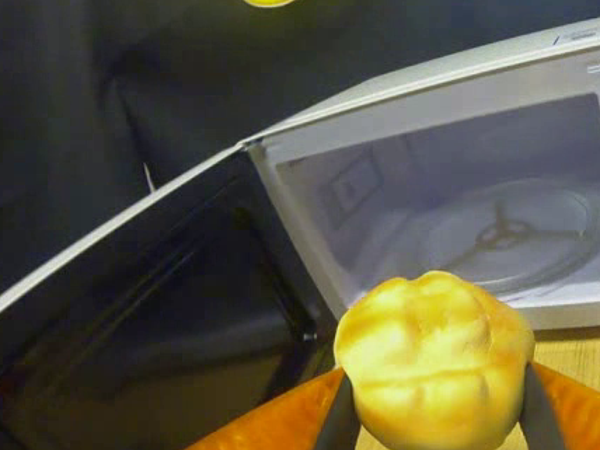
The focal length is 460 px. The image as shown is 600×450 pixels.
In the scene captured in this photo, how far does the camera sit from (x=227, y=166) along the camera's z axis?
0.343m

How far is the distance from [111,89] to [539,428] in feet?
3.668

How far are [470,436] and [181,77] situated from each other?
928 mm

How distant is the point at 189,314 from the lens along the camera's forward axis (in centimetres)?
27.9

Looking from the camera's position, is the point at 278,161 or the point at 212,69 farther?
the point at 212,69

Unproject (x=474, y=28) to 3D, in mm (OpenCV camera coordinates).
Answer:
(216, -300, 523)

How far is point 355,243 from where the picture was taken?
0.424 metres

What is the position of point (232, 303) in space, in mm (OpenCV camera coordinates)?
(-50, 62, 316)

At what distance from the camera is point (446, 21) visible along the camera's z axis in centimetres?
54.1

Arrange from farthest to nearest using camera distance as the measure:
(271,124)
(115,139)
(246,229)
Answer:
(115,139) → (271,124) → (246,229)

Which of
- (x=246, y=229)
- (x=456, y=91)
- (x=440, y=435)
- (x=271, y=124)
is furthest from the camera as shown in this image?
(x=271, y=124)

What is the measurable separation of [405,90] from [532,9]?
1.166ft

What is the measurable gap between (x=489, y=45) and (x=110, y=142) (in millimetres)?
853

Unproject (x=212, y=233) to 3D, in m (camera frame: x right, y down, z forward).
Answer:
(-0.061, 0.007, 0.315)

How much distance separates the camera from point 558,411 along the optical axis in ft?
0.317

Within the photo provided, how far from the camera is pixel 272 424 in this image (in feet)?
0.369

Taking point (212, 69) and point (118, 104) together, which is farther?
point (118, 104)

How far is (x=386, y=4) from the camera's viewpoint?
0.581 m

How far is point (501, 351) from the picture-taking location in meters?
0.124

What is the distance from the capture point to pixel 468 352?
0.122m

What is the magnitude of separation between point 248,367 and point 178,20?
2.632ft

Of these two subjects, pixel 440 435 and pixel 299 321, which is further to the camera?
pixel 299 321

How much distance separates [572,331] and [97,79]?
1.074 m
